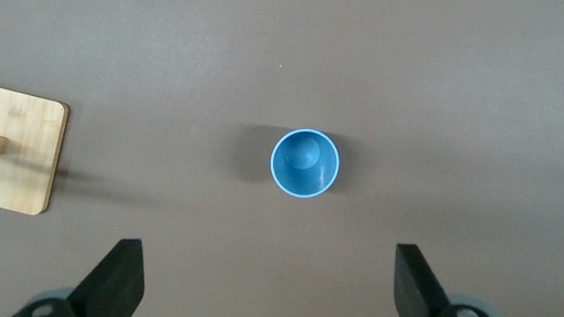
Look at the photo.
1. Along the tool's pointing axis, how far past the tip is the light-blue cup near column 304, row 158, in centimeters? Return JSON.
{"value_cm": 42.4}
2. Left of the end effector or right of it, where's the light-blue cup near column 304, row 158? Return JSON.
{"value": "right"}
